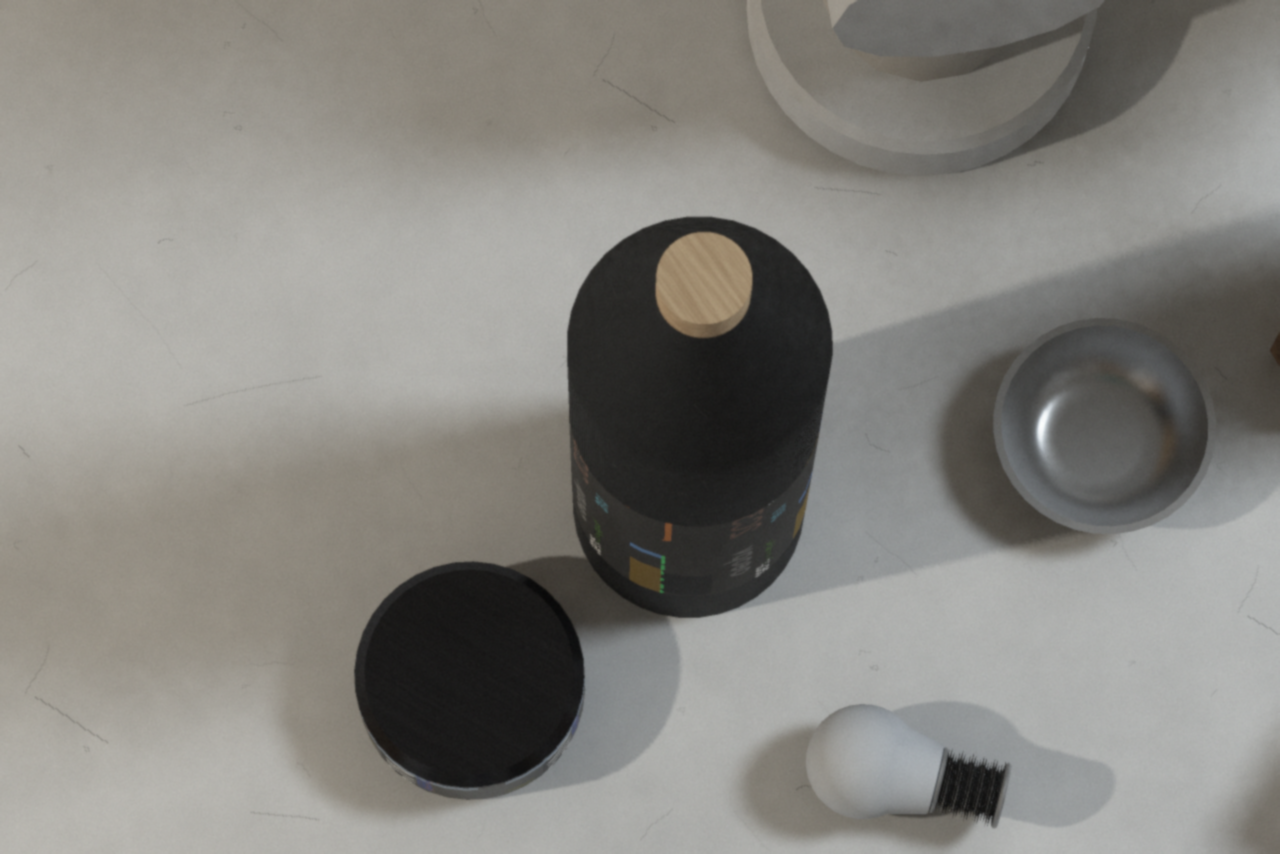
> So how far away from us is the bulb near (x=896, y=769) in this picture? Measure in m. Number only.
1.66
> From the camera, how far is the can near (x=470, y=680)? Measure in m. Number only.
1.67
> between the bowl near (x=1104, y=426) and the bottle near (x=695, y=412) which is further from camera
bowl
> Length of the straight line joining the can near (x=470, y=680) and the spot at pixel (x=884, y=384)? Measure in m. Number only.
0.20
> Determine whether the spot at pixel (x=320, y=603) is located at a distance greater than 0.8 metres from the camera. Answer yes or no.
yes
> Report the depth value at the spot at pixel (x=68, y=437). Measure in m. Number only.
1.73
